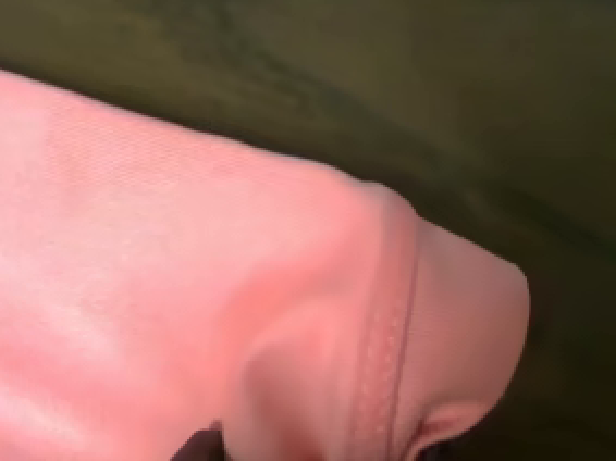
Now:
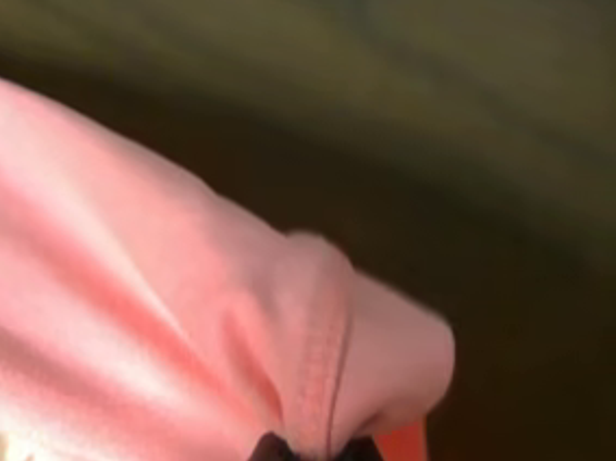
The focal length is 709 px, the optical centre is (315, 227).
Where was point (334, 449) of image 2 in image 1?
on the gripper
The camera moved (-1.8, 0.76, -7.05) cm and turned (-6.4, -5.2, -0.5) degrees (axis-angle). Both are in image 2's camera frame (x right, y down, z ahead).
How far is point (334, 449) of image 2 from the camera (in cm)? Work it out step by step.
Match in image 1: it moves with the camera, so can't triangulate
Depth ≈ 8.8 cm
